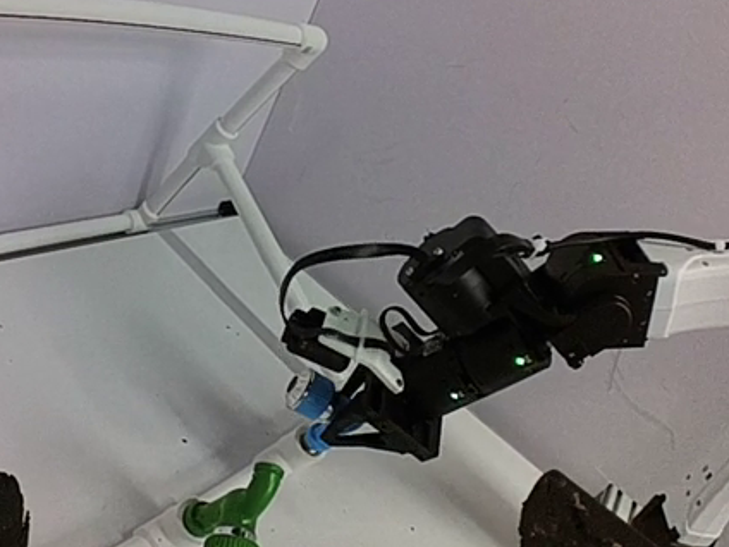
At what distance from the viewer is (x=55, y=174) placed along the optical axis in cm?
63.9

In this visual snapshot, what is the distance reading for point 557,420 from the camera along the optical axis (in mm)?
762

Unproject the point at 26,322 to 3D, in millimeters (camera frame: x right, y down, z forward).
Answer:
(-351, 59, 542)

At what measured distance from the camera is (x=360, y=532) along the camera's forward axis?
0.542m

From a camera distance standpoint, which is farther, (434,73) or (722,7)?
(434,73)

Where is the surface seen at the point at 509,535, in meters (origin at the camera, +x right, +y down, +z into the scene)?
(0.174, 0.302, 0.623)

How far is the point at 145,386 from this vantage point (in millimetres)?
563

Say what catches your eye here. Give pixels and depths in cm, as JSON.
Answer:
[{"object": "blue faucet", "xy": [320, 403], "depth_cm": 47.8}, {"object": "green faucet", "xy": [229, 518], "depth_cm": 36.1}, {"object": "slanted brace", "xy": [245, 196], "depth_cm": 68.2}]

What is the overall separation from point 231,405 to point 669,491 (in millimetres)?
585

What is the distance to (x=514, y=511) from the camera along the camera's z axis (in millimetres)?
661

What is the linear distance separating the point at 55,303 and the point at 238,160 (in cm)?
43.3

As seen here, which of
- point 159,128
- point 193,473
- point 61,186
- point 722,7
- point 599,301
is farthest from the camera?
point 159,128

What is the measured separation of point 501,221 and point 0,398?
616 mm

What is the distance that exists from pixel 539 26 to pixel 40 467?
0.723 m

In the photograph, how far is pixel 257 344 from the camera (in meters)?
0.702

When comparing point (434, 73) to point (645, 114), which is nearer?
point (645, 114)

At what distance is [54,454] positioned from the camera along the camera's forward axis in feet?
1.458

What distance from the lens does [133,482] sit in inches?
18.42
